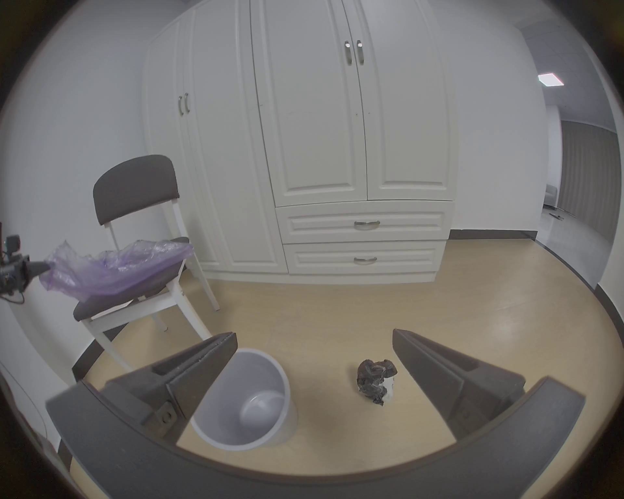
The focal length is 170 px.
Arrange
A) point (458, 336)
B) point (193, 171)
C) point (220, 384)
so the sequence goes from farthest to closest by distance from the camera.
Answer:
point (193, 171)
point (458, 336)
point (220, 384)

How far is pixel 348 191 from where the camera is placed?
2.143 ft

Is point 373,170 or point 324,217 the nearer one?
point 373,170

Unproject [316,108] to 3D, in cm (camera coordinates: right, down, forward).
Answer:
(1.5, -53.1, 51.8)

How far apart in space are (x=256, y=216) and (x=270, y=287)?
415mm

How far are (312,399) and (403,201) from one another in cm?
78.6

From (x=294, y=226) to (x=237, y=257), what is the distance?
407 millimetres

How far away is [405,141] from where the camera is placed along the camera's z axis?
52.1 centimetres

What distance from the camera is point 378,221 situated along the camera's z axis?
68.0 cm

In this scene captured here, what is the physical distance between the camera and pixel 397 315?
657 mm

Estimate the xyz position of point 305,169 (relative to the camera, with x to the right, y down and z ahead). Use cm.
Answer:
(-2.8, -32.4, 63.9)

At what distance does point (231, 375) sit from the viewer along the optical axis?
0.354 metres

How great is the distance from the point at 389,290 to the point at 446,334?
1.132 feet

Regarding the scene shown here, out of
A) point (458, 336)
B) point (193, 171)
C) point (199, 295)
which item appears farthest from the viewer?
point (199, 295)

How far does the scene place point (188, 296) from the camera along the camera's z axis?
0.912 m

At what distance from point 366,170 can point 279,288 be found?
2.423ft

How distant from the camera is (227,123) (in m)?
0.577

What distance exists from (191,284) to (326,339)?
39.90 inches

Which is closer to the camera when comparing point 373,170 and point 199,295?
point 373,170

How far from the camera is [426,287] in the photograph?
0.771 metres

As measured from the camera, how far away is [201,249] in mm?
937

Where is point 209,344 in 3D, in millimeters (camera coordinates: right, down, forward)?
(-51, 46, 68)

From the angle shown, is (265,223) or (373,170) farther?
(265,223)
